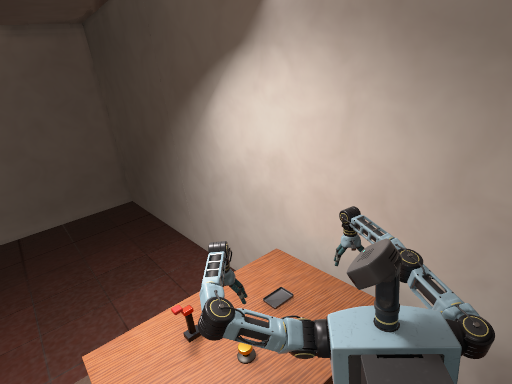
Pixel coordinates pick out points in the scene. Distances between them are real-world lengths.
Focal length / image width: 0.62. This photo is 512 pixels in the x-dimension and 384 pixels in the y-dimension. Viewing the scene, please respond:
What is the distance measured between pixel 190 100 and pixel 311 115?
5.016 ft

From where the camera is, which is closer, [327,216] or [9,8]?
[327,216]

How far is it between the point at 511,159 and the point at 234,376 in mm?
1445

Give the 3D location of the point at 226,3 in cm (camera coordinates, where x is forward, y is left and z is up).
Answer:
(225.0, 20.6, 131.5)

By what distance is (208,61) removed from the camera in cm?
264.5

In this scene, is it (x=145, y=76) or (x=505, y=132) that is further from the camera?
(x=145, y=76)

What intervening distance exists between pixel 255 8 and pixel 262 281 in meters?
1.729

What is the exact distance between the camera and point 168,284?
3.412m

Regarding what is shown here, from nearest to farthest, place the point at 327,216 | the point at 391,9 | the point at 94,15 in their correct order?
the point at 391,9 → the point at 327,216 → the point at 94,15

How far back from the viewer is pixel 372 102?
1633mm

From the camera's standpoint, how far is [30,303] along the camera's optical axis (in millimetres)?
3403

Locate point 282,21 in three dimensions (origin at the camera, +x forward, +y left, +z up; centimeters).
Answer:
(191.6, -15.7, 101.3)

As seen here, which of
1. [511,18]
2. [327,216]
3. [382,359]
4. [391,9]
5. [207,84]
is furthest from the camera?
[207,84]

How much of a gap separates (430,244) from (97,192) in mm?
5388

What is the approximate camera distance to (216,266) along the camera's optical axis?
3.576ft

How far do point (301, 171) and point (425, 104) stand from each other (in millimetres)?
917

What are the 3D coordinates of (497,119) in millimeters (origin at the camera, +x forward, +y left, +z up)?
(1249, -935, 281)

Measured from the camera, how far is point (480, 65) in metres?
1.237

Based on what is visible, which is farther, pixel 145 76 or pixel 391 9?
pixel 145 76

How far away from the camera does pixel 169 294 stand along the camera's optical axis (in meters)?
3.251

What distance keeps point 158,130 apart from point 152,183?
109.2 cm

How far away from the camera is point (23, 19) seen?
13.927ft

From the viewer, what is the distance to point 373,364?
0.777 meters
